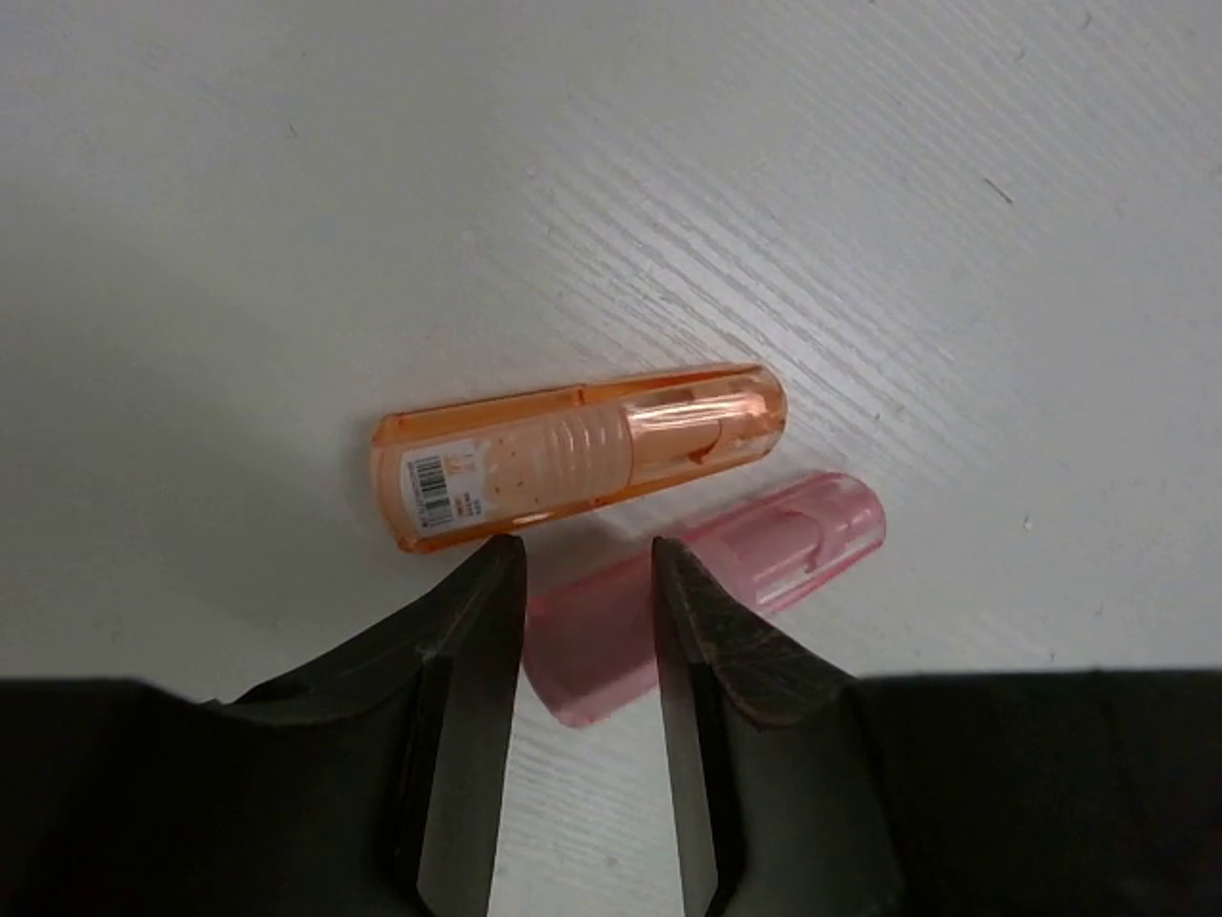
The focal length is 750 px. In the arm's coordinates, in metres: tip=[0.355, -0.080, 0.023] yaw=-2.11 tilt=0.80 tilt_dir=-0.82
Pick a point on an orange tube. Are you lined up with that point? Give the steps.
Orange tube: pixel (573, 455)
Spot straight below the gripper: (574, 538)
Offset right in the picture ≈ -0.003 m
Offset up in the picture ≈ 0.019 m
Picture right, in the arm's axes = (cos(yaw), sin(yaw)) = (cos(-2.11), sin(-2.11)) = (-0.513, -0.858)
Picture up, in the arm's axes = (-sin(yaw), cos(yaw)) = (0.858, -0.513)
Move = offset right × picture right + offset up × picture up = -0.003 × (-0.513, -0.858) + 0.019 × (0.858, -0.513) = (0.018, -0.007) m
New position = tip + move = (0.355, -0.080) + (0.018, -0.007) = (0.373, -0.087) m
Length of the move = √(0.018² + (-0.007)²) = 0.019 m
Lined up (within 0.02 m)? 0.019 < 0.02, so yes
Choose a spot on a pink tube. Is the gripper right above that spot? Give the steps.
Pink tube: pixel (802, 535)
Spot straight below the gripper: (574, 538)
Offset right in the picture ≈ 0.048 m
Offset up in the picture ≈ 0.000 m
Picture right, in the arm's axes = (cos(yaw), sin(yaw)) = (cos(-2.11), sin(-2.11)) = (-0.513, -0.858)
Picture up, in the arm's axes = (-sin(yaw), cos(yaw)) = (0.858, -0.513)
Move = offset right × picture right + offset up × picture up = 0.048 × (-0.513, -0.858) + 0.000 × (0.858, -0.513) = (-0.025, -0.041) m
New position = tip + move = (0.355, -0.080) + (-0.025, -0.041) = (0.330, -0.121) m
Length of the move = √((-0.025)² + (-0.041)²) = 0.048 m
Lined up (within 0.02 m)? 0.048 ≥ 0.02, so no
